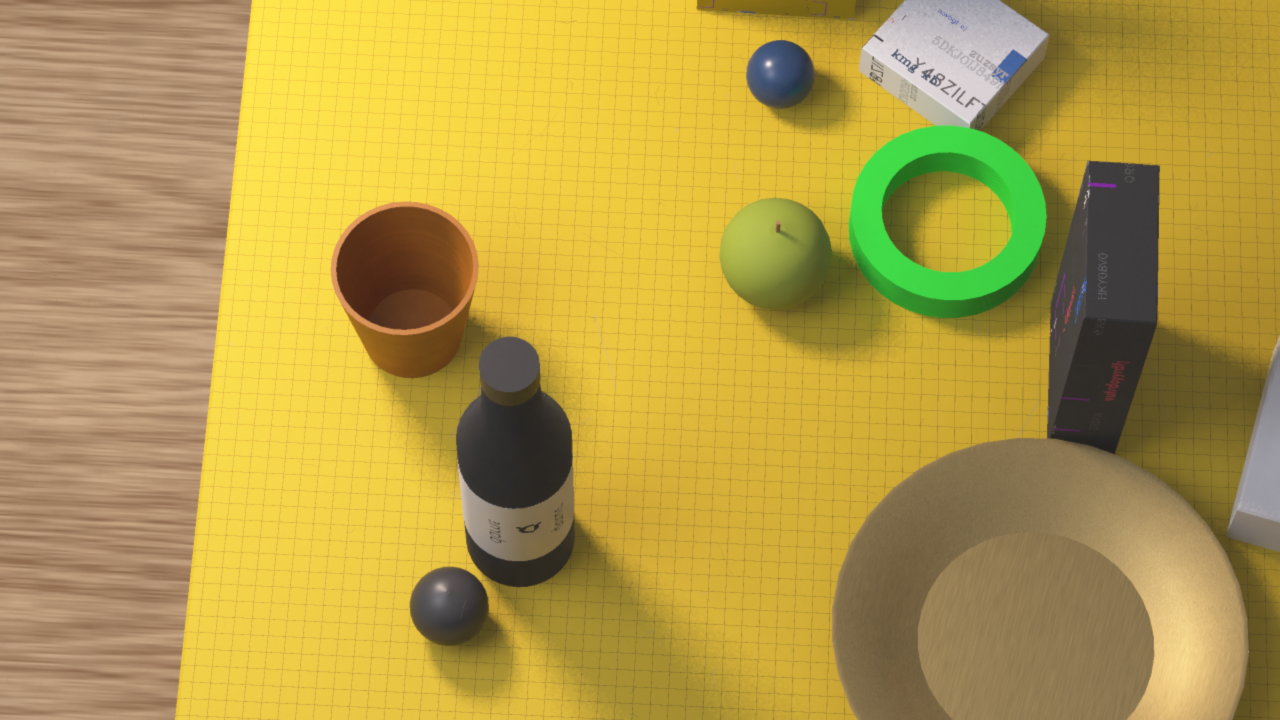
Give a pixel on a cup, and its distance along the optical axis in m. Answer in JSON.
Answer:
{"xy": [406, 285], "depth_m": 2.037}

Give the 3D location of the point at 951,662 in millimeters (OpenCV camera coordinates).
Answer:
(168, 164, 1952)

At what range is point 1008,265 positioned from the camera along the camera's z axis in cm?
202.7

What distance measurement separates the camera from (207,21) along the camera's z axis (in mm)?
2928

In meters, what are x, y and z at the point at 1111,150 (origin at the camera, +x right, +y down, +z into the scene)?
(0.272, -0.121, 2.085)

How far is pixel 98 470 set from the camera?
2.765m

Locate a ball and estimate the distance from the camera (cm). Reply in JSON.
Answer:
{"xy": [449, 606], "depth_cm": 192.3}

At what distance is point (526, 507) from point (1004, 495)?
0.284m

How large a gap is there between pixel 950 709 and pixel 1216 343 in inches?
10.63

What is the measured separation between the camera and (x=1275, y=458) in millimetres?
1961

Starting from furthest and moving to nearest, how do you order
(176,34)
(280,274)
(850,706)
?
(176,34) > (280,274) > (850,706)

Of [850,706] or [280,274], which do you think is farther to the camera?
[280,274]

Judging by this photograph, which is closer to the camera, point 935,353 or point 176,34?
point 935,353

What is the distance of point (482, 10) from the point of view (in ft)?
6.956

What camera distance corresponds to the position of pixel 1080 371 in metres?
1.907

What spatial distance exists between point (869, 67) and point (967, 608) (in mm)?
333

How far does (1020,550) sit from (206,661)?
448 millimetres

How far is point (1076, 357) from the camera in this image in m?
1.891

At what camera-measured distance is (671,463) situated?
200.3cm
